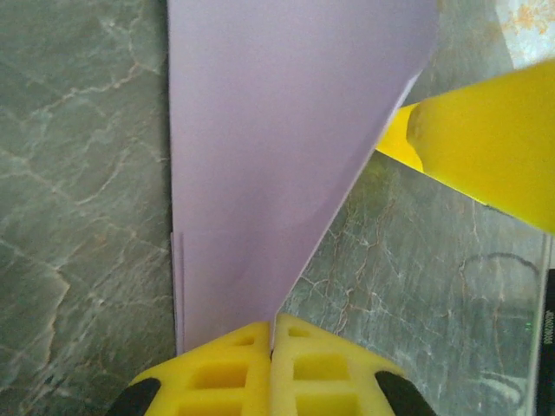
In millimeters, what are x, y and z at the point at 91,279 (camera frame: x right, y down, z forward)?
(-41, 16, 77)

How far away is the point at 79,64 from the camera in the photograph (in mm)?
82

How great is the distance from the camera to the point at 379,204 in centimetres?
16.6

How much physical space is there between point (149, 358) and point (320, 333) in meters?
0.04

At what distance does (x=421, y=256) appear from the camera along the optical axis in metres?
0.19

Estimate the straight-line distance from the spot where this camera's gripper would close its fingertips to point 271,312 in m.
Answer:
0.02

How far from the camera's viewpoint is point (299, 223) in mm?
126

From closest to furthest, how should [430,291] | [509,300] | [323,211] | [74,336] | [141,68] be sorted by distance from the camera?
[74,336] < [141,68] < [323,211] < [430,291] < [509,300]

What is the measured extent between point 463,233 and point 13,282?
0.25 m

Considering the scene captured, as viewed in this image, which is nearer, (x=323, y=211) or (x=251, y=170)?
(x=251, y=170)

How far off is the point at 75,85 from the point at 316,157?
8.8 centimetres

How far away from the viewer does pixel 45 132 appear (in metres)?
0.07

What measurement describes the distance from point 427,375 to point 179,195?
0.514 ft

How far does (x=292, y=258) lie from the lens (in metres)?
0.12

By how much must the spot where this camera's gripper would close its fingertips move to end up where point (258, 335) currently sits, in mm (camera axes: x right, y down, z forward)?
(-5, -5, -14)

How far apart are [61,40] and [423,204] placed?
0.613 ft

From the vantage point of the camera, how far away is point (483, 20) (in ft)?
1.31

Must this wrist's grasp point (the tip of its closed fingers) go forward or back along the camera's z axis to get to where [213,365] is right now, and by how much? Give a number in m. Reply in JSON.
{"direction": "back", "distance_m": 0.022}

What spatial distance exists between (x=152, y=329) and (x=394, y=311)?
116mm

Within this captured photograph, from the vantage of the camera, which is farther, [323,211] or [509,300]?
[509,300]

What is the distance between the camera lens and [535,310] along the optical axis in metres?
0.34

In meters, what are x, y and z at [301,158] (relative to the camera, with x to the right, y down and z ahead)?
(0.011, -0.020, 0.133)

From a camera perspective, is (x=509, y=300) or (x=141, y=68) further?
(x=509, y=300)

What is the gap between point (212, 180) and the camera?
102mm

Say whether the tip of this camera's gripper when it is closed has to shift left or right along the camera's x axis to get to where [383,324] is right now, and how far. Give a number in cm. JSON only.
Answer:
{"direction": "right", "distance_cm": 4.8}

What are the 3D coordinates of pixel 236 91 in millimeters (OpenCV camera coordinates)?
(-12, -39, 113)

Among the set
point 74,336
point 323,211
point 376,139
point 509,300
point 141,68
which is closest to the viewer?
point 74,336
